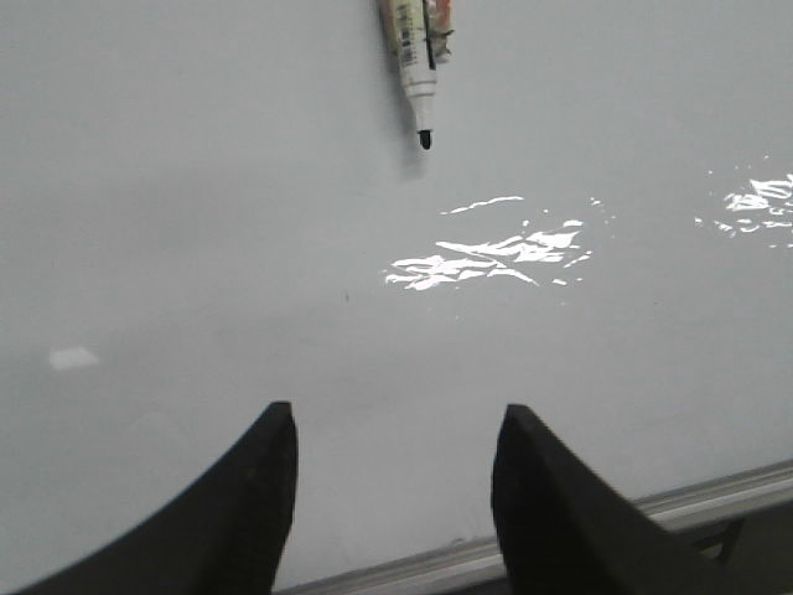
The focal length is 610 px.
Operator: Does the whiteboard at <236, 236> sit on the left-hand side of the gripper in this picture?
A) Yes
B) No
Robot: A) Yes
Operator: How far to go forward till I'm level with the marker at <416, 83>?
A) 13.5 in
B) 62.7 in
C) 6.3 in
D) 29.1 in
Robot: C) 6.3 in
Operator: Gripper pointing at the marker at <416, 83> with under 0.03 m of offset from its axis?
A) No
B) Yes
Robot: A) No
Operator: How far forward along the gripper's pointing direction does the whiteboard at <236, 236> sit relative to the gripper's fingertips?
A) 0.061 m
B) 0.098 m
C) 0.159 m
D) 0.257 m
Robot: C) 0.159 m
